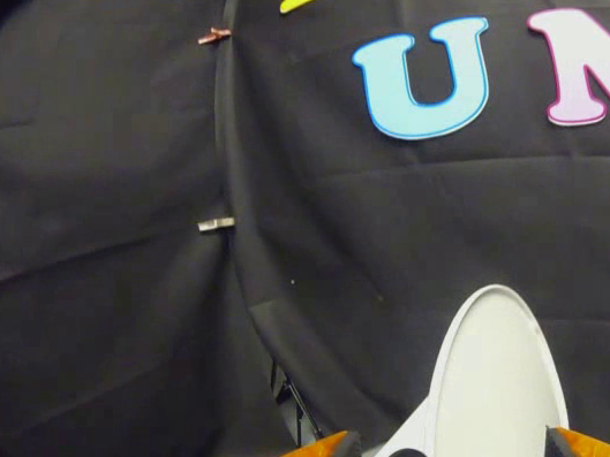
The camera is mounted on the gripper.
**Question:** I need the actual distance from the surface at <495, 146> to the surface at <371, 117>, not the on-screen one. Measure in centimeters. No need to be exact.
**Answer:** 28 cm.

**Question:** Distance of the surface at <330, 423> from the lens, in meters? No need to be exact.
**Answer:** 1.06 m.

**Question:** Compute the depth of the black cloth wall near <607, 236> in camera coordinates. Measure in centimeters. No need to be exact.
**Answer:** 53 cm.

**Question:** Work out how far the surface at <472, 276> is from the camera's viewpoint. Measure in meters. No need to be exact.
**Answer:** 0.73 m.

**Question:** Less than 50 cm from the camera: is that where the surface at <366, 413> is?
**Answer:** No.

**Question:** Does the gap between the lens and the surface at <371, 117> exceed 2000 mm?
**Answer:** No.

